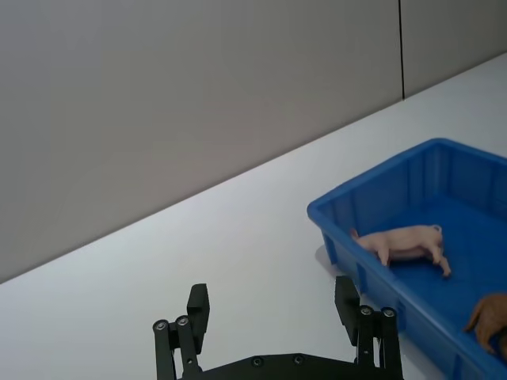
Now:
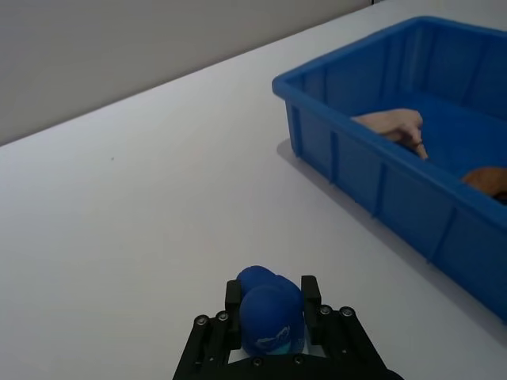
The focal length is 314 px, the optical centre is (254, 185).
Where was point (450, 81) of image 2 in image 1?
[471, 193]
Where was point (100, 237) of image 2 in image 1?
hidden
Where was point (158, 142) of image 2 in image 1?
[215, 244]
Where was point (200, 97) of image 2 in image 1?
[249, 199]
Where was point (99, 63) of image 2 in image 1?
[168, 172]
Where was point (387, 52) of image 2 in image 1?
[408, 171]
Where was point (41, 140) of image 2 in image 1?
[122, 239]
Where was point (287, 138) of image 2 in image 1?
[324, 243]
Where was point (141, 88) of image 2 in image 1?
[200, 188]
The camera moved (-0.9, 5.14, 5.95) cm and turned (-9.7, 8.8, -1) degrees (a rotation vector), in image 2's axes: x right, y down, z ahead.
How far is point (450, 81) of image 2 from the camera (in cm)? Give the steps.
Same point in image 1: (471, 193)
Lens distortion: small
Corrected for the turn = (471, 193) rotated by (9.7, -8.8, 1) degrees = (408, 144)
Disparity in y = 144 − 81 = 63 px
Pixels from centre = 144 − 185 = -41 px
Depth = (focal length × move down − pixels from centre × move ahead) / disparity = (314 × 5.14 − (-41) × 5.95) / 63 = (1613.96 − (-243.95)) / 63 = 1857.91 / 63 = 29.5 cm
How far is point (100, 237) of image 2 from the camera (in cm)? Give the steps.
Same point in image 1: hidden, so can't triangulate
Estimated depth ≈ 24.4 cm
